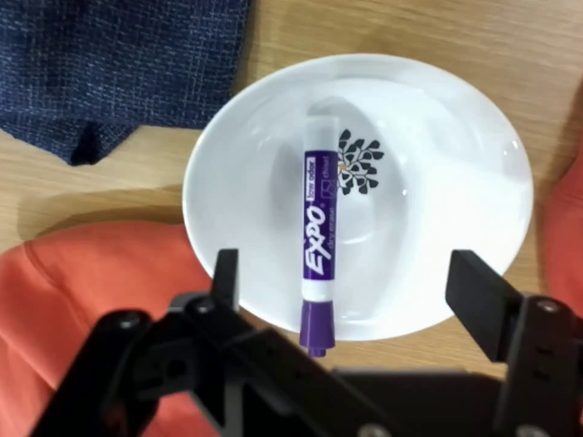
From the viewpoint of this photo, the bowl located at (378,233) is 262 millimetres away.
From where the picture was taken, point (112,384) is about 87 millimetres away.
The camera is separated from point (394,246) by 256 millimetres.
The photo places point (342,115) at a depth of 229 millimetres.
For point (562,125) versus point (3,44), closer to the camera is point (3,44).
